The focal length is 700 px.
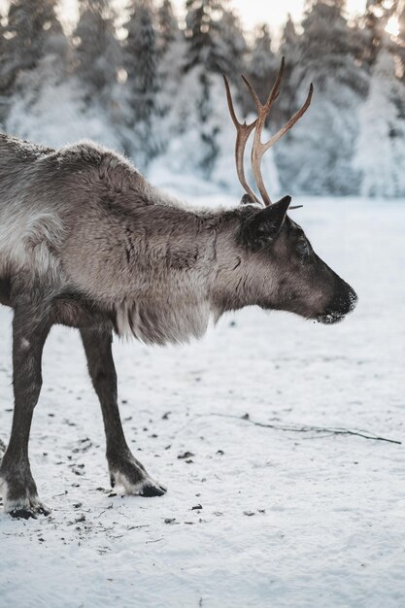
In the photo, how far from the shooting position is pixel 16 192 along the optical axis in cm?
357

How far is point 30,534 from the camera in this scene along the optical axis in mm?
2967

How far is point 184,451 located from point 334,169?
1678 cm

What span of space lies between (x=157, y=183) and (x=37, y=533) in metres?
15.8

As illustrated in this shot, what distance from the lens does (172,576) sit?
258cm

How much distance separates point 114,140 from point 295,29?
19.1 ft

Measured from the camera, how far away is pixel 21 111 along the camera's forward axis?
1511 centimetres

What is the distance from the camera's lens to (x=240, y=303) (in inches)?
148

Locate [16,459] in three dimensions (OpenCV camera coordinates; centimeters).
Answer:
(-88, 74, 332)

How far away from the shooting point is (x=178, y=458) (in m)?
4.08

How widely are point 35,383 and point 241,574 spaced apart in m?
1.39

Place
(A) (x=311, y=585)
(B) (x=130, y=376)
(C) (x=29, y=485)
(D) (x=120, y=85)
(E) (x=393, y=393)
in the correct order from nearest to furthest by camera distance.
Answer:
(A) (x=311, y=585) → (C) (x=29, y=485) → (E) (x=393, y=393) → (B) (x=130, y=376) → (D) (x=120, y=85)

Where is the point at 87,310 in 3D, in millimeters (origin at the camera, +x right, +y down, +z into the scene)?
(-572, 32, 3498)

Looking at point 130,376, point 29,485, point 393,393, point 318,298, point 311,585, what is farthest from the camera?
point 130,376

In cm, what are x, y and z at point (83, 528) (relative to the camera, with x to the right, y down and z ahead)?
(-52, 97, 303)

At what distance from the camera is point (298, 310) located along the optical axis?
3889 millimetres

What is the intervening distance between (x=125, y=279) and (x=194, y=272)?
0.36 m

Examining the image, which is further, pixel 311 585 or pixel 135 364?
pixel 135 364

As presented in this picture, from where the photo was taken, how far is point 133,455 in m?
4.04

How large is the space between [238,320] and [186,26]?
12.5 meters

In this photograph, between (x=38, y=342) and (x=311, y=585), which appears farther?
(x=38, y=342)

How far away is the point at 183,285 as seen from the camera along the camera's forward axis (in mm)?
3586

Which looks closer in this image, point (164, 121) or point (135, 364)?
point (135, 364)
